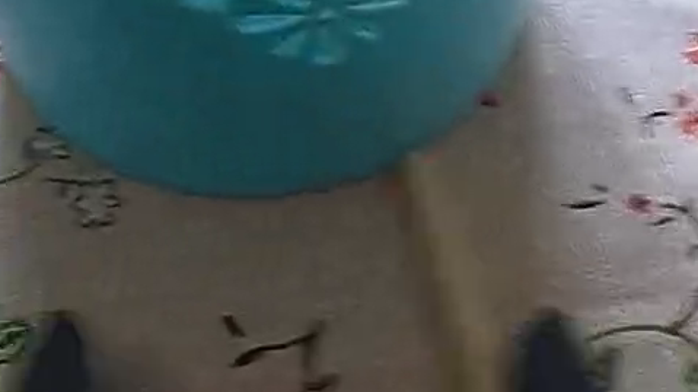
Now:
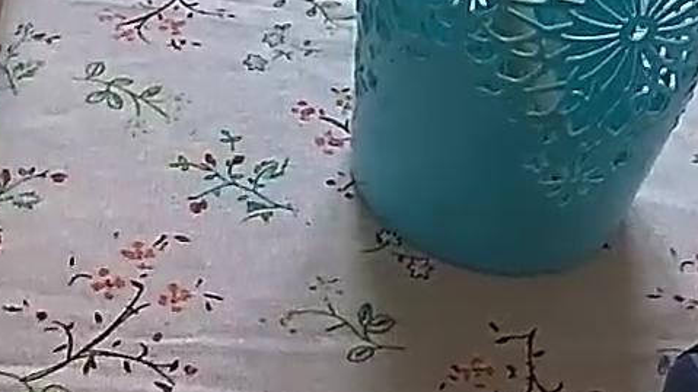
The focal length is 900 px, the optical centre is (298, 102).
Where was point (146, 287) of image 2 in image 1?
out of view
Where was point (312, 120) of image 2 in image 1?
out of view
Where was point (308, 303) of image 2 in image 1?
out of view
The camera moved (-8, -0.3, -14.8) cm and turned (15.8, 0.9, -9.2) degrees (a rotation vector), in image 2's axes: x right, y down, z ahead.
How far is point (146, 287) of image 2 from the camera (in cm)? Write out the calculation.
Same point in image 1: out of view, so can't triangulate
Depth by eye ≈ 26.3 cm
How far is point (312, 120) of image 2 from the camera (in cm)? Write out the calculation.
Same point in image 1: out of view, so can't triangulate
Depth by eye ≈ 33.6 cm
